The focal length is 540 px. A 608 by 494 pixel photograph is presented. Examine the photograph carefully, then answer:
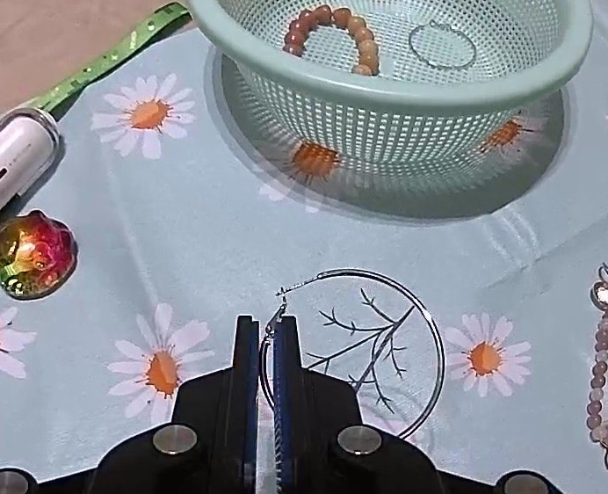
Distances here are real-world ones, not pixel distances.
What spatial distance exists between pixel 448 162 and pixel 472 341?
0.097 m

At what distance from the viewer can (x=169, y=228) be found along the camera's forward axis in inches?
10.05

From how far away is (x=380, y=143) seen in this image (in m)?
0.241

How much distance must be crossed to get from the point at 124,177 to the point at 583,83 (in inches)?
11.18

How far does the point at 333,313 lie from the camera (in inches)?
9.28

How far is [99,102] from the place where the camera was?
11.63 inches

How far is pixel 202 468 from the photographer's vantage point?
2.92 inches

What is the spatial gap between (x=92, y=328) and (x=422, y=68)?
0.768 ft

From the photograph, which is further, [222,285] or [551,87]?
[222,285]

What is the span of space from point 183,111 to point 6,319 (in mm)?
148

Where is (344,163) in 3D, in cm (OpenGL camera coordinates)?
(2.1, 4.3, -27.4)

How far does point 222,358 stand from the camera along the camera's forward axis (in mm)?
225

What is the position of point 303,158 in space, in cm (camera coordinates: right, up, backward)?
(0.0, 4.5, -27.5)

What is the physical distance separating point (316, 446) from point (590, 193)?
0.813 feet

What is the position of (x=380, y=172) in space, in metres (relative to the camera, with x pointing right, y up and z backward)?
(0.039, 0.037, -0.271)

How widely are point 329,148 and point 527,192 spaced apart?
10.7cm

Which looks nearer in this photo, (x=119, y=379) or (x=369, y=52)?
(x=119, y=379)

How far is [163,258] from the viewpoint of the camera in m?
0.247

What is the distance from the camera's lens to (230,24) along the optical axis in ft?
0.697

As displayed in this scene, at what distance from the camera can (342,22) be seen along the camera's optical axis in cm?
31.8

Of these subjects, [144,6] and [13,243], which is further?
[144,6]

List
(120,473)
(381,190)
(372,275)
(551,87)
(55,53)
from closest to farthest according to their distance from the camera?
(120,473) < (551,87) < (372,275) < (381,190) < (55,53)

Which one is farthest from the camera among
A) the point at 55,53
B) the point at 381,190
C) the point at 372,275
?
the point at 55,53
